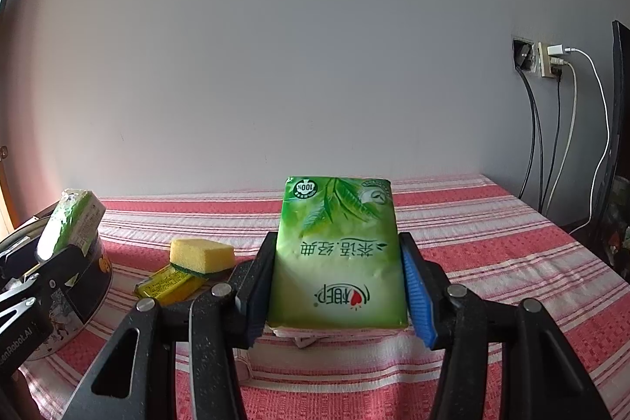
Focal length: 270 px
(1) A laser rangefinder at the camera fires one pulse that strikes both the leaf pack and the yellow packet at (169, 283). Does the reflection off the leaf pack come back later?
Solution: no
(2) If the image were spun half a turn in its own plane, would the yellow packet at (169, 283) lie to the right or left of the leaf pack?
Solution: right
(3) One person says the yellow packet at (169, 283) is left of the leaf pack in the camera view; another says right. Which word did the correct person use: right or left?
Solution: left
(4) If the photo were mistakenly rotated 180 degrees and then flipped left-to-right, which side of centre would the cloth at (508, 261) be on, left or right?
Solution: right
(5) Using a depth slice that isolates whichever of the leaf pack and the yellow packet at (169, 283) is nearer, would the slice exclude the yellow packet at (169, 283)?
Solution: yes
(6) If something struck the cloth at (508, 261) on its left as seen in the photo, would the cloth at (508, 261) move toward the edge or the middle of the frame?
Solution: the edge
